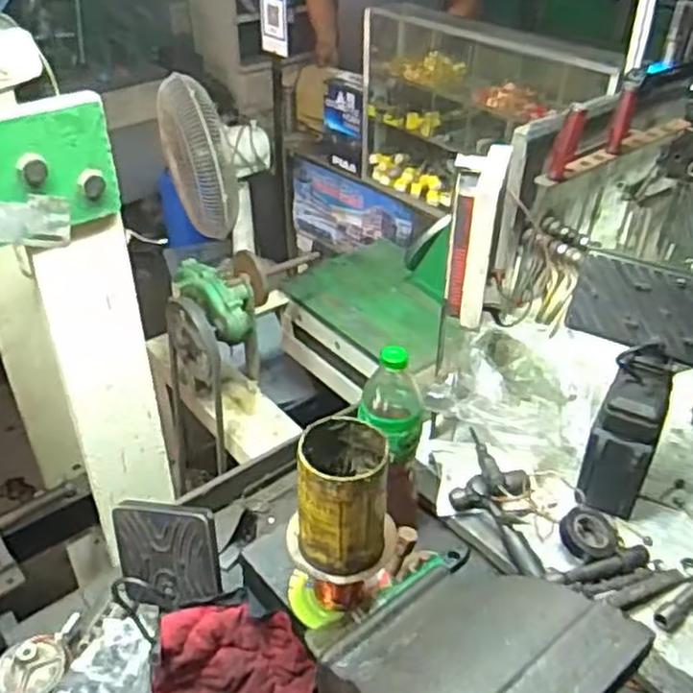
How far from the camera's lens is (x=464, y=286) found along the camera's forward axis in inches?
32.37

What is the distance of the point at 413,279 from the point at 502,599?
1.04 m

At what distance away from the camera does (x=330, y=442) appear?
631mm

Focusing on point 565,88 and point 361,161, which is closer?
point 565,88

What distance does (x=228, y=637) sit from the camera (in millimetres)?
693

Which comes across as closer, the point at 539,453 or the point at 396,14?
the point at 539,453

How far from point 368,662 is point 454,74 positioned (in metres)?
1.32

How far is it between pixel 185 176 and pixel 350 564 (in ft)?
4.87

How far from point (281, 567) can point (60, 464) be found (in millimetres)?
688

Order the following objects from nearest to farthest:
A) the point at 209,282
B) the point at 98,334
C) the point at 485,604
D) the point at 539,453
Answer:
1. the point at 485,604
2. the point at 98,334
3. the point at 539,453
4. the point at 209,282

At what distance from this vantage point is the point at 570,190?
40.41 inches

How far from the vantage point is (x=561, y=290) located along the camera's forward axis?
3.283ft

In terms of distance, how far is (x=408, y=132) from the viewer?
1.75 m

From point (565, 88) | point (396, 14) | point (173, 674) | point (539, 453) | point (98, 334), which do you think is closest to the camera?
point (173, 674)

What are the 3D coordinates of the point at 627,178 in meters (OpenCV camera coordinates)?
(0.439, -0.263, 1.145)

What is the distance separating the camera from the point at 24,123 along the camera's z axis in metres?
0.69

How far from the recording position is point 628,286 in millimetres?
868

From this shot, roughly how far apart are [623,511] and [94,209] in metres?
0.73

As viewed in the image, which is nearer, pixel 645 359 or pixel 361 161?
pixel 645 359

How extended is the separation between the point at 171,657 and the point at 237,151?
150.7 cm

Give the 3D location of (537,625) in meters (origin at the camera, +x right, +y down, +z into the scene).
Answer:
(0.145, 0.211, 0.554)

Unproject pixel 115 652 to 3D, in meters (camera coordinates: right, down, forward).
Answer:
(-0.239, 0.317, 0.759)

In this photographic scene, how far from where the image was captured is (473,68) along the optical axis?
5.075 ft
